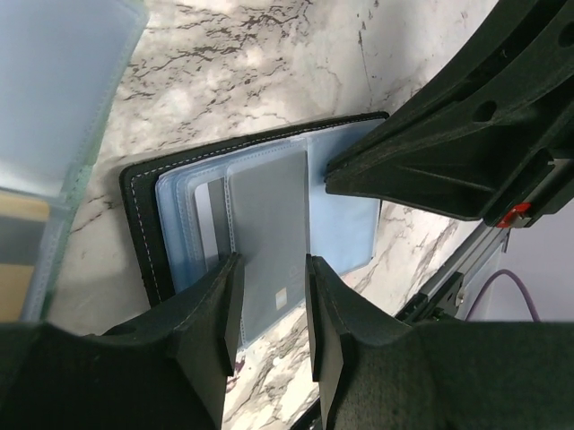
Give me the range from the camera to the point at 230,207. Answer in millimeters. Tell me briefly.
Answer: The point at 230,207 sits about 146 mm away.
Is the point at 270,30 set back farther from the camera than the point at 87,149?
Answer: Yes
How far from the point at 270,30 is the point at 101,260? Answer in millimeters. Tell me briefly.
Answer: They're about 116 mm apart.
